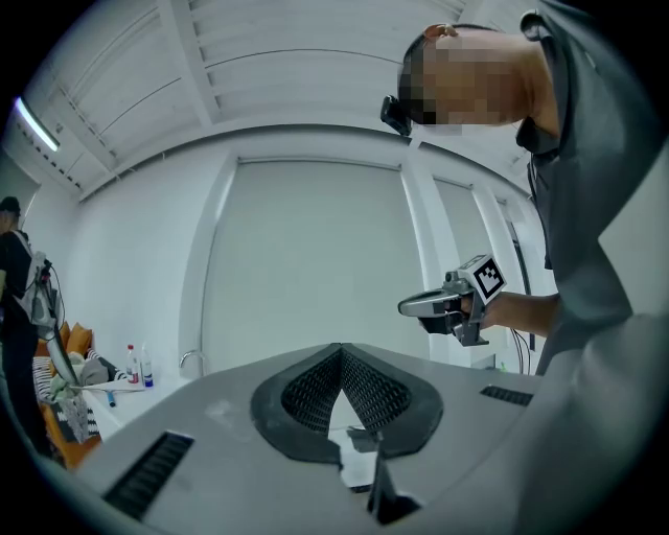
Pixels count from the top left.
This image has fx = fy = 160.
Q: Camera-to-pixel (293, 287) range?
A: 37.5 inches.
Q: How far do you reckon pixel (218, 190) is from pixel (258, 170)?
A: 15.7 inches.
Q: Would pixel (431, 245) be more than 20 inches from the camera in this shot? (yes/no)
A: Yes.
